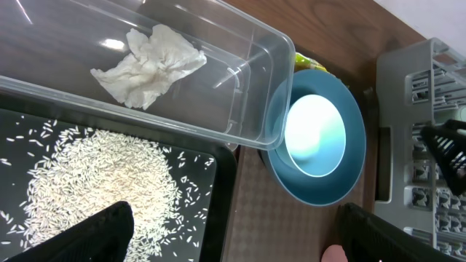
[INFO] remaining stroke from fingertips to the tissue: 8.2 inches
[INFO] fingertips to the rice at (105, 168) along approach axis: 5.6 inches
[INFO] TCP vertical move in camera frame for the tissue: up
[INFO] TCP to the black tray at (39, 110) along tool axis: 5.9 inches
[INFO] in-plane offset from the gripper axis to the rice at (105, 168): 5.6 inches left; 3.1 inches down
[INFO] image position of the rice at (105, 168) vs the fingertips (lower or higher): higher
